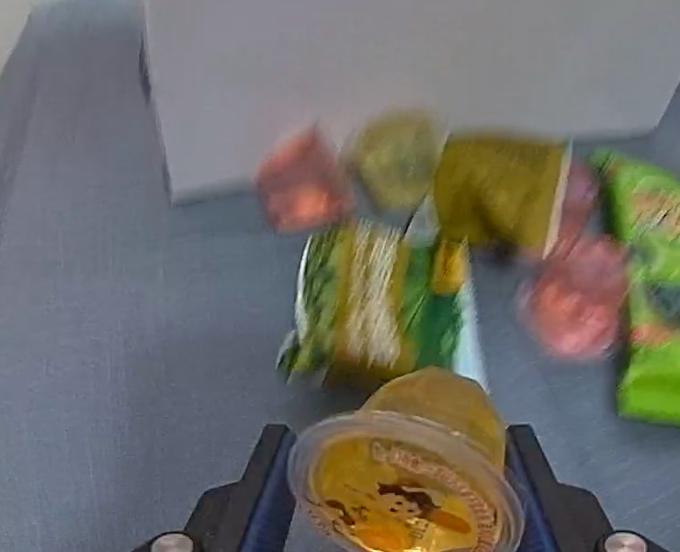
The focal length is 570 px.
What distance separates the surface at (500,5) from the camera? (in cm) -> It's roughly 20.9 cm from the lens.
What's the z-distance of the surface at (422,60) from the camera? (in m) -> The surface at (422,60) sits about 0.222 m away.
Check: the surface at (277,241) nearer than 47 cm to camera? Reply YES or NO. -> YES
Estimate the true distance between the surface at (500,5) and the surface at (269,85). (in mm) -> Looks like 100 mm.
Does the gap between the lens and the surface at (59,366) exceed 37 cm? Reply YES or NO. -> NO
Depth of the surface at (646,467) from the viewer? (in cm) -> Approximately 17.2 cm.
